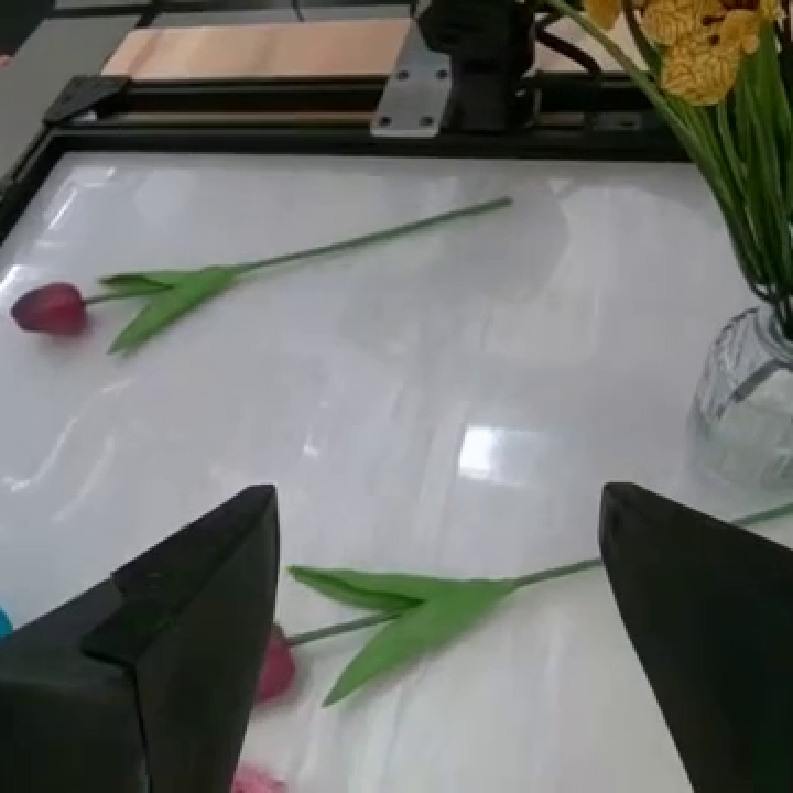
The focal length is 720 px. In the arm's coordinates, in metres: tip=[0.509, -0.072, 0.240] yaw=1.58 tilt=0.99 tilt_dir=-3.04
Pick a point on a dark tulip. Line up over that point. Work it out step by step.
Dark tulip: pixel (388, 606)
Going straight down, the gripper lands at: (481, 783)
Offset right in the image ≈ -0.037 m
Offset up in the image ≈ 0.076 m
Image right, in the arm's axes = (cos(yaw), sin(yaw)) = (cos(1.58), sin(1.58)) = (-0.009, 1.000)
Image up, in the arm's axes = (-sin(yaw), cos(yaw)) = (-1.000, -0.009)
Move = offset right × image right + offset up × image up = -0.037 × (-0.009, 1.000) + 0.076 × (-1.000, -0.009) = (-0.076, -0.038) m
Goal = tip + move = (0.509, -0.072) + (-0.076, -0.038) = (0.433, -0.110) m
Distance to move = √((-0.076)² + (-0.038)²) = 0.085 m
Lined up to begin with (within 0.02 m)? 0.085 ≥ 0.02, so no
